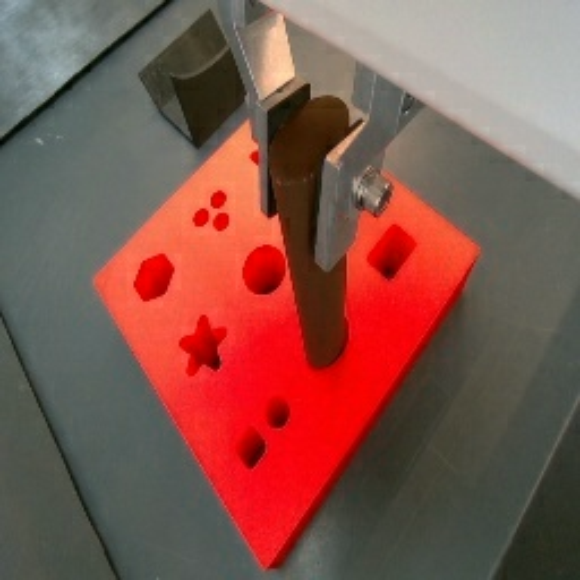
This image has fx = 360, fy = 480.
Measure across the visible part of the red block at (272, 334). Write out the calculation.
Actual size ~ 23.6 cm
Edge pixels: (131, 241), (382, 408)
Size in pixels = sqrt((382 - 131)**2 + (408 - 241)**2) = 301 px
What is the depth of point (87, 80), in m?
0.506
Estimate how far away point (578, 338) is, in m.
0.282
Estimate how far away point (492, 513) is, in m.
0.247
